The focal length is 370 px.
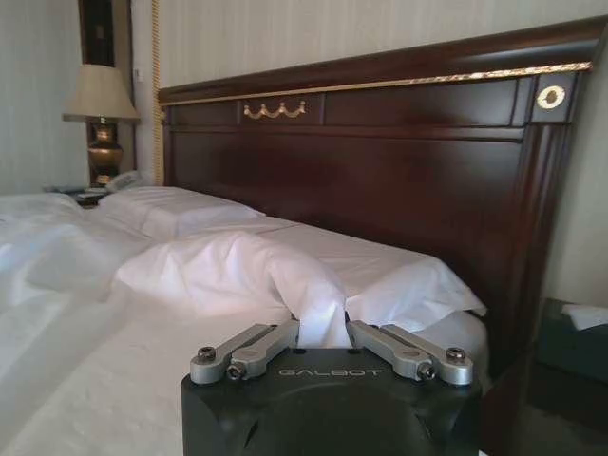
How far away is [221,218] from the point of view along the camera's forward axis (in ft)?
4.473

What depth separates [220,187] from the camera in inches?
68.34

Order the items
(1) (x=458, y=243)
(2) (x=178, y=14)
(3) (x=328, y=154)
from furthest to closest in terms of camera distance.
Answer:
(2) (x=178, y=14) → (3) (x=328, y=154) → (1) (x=458, y=243)

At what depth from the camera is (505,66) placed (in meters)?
0.796

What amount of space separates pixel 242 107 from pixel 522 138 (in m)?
1.060

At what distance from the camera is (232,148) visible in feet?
5.339

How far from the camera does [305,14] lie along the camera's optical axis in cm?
127.7

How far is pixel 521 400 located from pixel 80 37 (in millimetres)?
3862

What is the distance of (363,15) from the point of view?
1.112 metres

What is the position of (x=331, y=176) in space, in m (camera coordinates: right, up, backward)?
(0.104, 0.182, -1.233)

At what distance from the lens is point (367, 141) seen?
1.111m

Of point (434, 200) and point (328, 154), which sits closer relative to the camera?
point (434, 200)

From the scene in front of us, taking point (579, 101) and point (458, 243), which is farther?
point (458, 243)

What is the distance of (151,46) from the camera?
85.10 inches

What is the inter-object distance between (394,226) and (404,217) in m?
0.042

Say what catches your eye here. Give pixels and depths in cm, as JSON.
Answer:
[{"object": "headboard", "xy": [379, 171], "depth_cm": 109.5}]

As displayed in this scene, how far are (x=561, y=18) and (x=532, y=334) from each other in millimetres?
686

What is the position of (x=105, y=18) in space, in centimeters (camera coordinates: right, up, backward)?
(-160.2, 176.1, -304.6)
